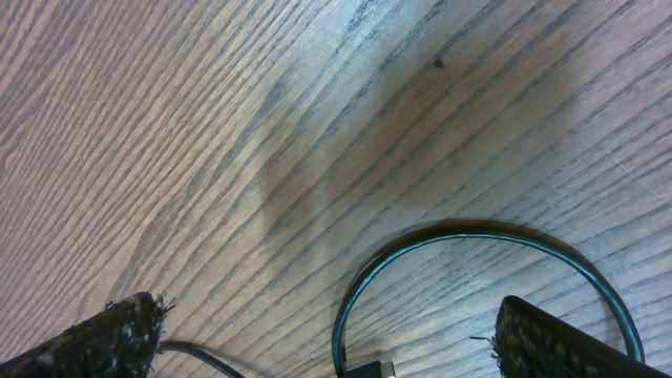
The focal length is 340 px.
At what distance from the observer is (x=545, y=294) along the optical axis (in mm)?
139

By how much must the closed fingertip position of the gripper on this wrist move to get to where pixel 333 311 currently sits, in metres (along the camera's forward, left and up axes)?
(0.073, 0.000, -0.026)

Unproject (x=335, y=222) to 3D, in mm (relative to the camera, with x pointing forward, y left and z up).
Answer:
(151, -1, -15)

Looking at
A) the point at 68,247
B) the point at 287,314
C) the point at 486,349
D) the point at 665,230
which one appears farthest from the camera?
the point at 68,247

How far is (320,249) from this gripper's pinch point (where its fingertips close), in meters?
0.06

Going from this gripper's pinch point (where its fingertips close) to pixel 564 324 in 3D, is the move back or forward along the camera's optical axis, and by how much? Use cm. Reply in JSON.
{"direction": "back", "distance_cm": 2.0}

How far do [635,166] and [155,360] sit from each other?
0.27 m

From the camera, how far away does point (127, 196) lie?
0.575 ft

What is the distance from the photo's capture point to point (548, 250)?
0.430ft

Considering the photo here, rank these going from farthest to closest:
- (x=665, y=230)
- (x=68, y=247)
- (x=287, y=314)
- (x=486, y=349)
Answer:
(x=68, y=247)
(x=287, y=314)
(x=486, y=349)
(x=665, y=230)

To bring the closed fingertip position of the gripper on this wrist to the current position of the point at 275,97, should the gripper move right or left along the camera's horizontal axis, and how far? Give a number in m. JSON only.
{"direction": "left", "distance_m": 0.023}

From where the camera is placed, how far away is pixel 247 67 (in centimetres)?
13.7

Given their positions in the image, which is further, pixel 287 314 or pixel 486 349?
pixel 287 314

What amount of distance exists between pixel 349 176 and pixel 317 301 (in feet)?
0.22

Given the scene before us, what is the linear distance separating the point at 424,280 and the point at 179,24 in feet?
0.49

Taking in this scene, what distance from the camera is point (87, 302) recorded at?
21.4cm

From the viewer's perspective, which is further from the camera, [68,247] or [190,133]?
[68,247]

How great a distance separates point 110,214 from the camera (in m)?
0.18

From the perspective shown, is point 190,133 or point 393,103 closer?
point 393,103

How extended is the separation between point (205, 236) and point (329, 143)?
8.3 cm

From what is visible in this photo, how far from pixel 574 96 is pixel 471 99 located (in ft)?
0.11

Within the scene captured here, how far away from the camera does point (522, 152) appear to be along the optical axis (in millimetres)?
122

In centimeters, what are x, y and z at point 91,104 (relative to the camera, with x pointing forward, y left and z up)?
(16.1, 11.5, 4.0)

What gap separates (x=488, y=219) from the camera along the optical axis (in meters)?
0.13

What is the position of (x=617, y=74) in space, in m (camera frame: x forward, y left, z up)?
(0.108, -0.091, 0.036)

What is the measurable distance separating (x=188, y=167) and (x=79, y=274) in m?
0.12

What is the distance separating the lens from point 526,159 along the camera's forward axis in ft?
0.40
